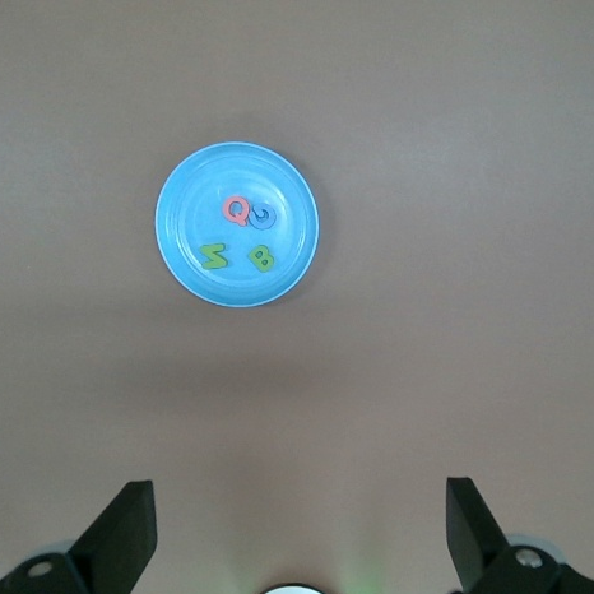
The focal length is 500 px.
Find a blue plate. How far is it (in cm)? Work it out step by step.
Position in the image: (237, 217)
Endpoints: (237, 143), (237, 306)
Size in the image = 306 - 143 = 163 px
Actual size ~ 19.6 cm
Distance = focal length * actual size / size in the image = 500 * 19.6 / 163 = 60.1 cm
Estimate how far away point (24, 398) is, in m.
0.667
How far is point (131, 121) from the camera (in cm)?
60.0
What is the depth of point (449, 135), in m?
0.595
